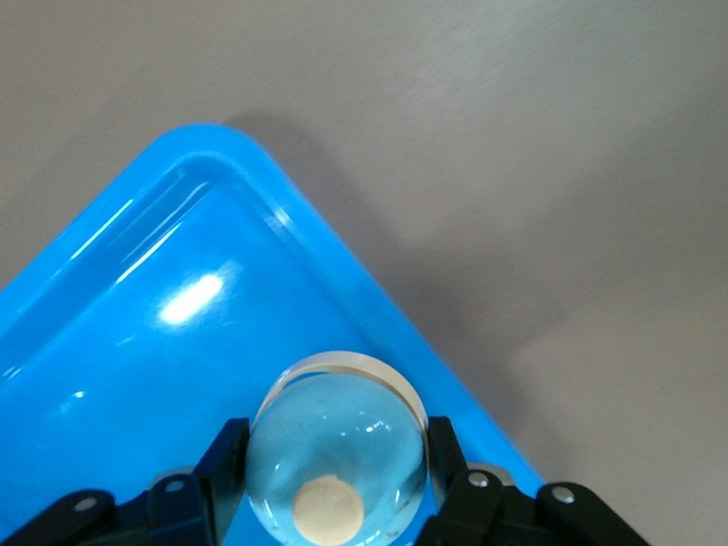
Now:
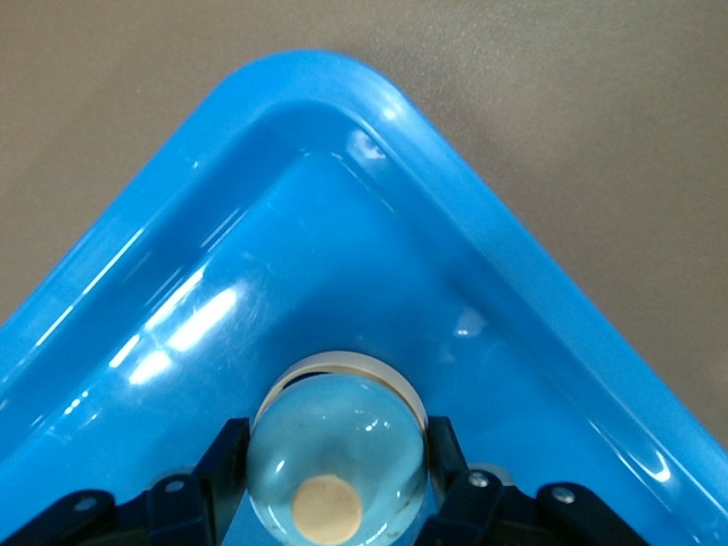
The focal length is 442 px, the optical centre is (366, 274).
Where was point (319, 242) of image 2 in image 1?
[232, 246]
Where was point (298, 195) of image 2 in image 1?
[219, 212]
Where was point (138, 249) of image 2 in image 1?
[102, 243]
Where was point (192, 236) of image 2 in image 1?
[143, 235]
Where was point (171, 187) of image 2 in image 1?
[124, 205]
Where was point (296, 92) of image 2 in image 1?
[206, 151]
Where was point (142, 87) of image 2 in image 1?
[118, 129]
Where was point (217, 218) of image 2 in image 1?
[161, 225]
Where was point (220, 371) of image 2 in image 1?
[161, 331]
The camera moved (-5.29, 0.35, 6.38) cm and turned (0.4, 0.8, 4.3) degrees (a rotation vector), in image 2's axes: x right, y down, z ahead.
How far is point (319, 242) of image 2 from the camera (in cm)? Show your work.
Match in image 1: (232, 246)
Lens distortion: small
Without the rotation = (232, 246) rotated by (-0.4, -0.8, -4.3) degrees = (224, 259)
Parallax in x = 224 - 319 = -95 px
Pixels from centre = 224 - 366 = -142 px
Depth = (focal length * move right - pixels from centre * move ahead) / parallax = (442 * (-5.29) - (-142) * 6.38) / (-95) = (-2338.18 - (-905.96)) / (-95) = -1432.22 / (-95) = 15.1 cm
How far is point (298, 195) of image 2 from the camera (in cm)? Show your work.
Match in image 1: (219, 212)
Lens distortion: small
Without the rotation = (219, 212) rotated by (-0.4, -0.8, -4.3) degrees = (208, 226)
Parallax in x = 208 - 298 = -90 px
Pixels from centre = 208 - 366 = -158 px
Depth = (focal length * move right - pixels from centre * move ahead) / parallax = (442 * (-5.29) - (-158) * 6.38) / (-90) = (-2338.18 - (-1008.04)) / (-90) = -1330.14 / (-90) = 14.8 cm
